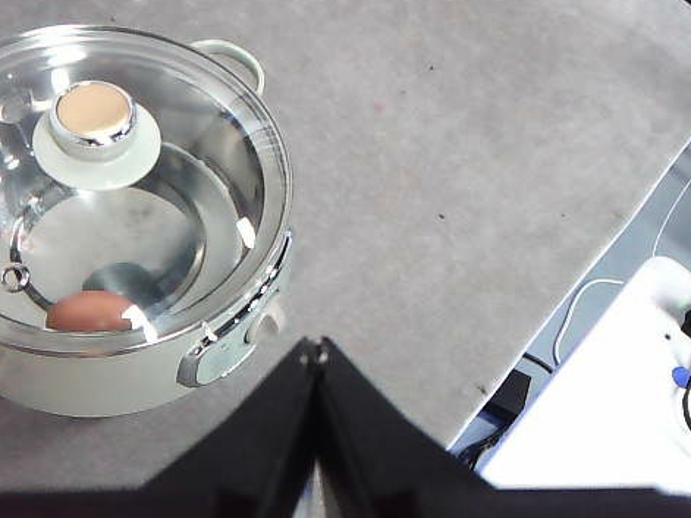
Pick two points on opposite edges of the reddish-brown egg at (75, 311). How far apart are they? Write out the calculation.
Physical size ≈ 4.7 cm
Edge pixels: (47, 311), (123, 311)
Size in the image = 123 − 47 = 76 px
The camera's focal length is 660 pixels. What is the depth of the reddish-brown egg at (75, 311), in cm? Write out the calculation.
Depth = focal length × physical size ÷ size in the image = 660 × 4.7 ÷ 76 = 40.8 cm
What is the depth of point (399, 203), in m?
0.613
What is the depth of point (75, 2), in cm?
65.6
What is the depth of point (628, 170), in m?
0.687
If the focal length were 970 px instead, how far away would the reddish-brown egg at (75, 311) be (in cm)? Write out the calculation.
Depth = focal length × physical size ÷ size in the image = 970 × 4.7 ÷ 76 = 60.0 cm
